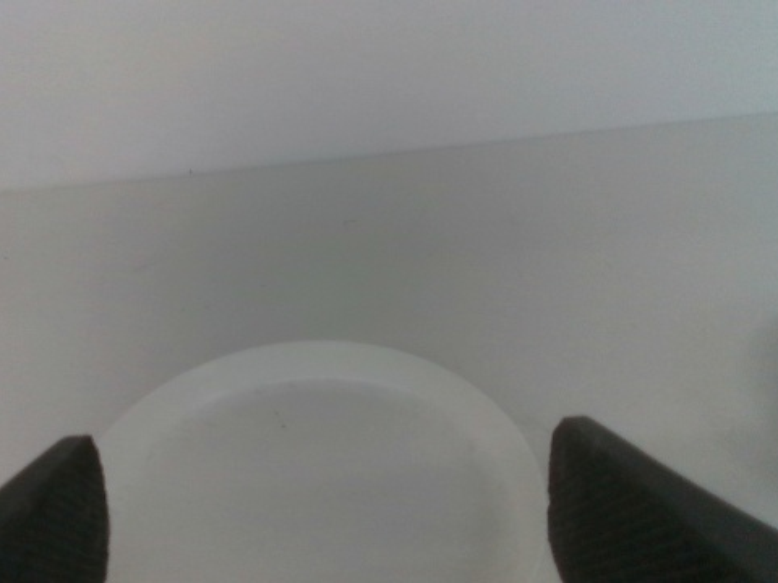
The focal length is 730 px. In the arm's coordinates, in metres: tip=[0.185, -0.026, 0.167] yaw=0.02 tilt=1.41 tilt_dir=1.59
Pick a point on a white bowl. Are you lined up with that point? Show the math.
White bowl: at (318, 454)
Spot straight below the gripper: below the image
Offset right in the image ≈ -0.003 m
Offset up in the image ≈ 0.157 m
Image right, in the arm's axes = (cos(yaw), sin(yaw)) = (cos(0.02), sin(0.02)) = (1.000, 0.020)
Image up, in the arm's axes = (-sin(yaw), cos(yaw)) = (-0.020, 1.000)
Move = offset right × image right + offset up × image up = -0.003 × (1.000, 0.020) + 0.157 × (-0.020, 1.000) = (-0.006, 0.157) m
Target = tip + move = (0.185, -0.026) + (-0.006, 0.157) = (0.179, 0.131) m
Distance to move = √((-0.006)² + 0.157²) = 0.157 m
Lined up (within 0.02 m)? 0.157 ≥ 0.02, so no
